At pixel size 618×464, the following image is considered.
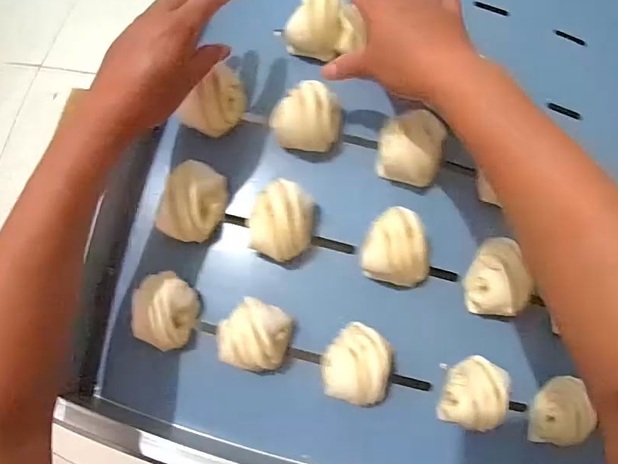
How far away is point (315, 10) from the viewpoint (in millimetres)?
395

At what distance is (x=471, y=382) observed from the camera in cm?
33.5

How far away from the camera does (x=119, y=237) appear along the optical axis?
0.405m

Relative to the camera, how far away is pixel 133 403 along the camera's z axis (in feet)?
1.263

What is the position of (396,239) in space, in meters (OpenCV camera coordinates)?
(0.064, 0.005, 0.347)

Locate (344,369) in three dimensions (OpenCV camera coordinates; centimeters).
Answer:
(2.5, 10.1, 33.9)

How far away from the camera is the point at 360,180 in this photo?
413 millimetres

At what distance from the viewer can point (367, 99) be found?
425mm

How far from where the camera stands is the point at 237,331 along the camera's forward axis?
347 mm

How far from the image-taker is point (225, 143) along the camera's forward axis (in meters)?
0.426

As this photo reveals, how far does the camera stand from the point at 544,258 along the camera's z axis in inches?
8.91
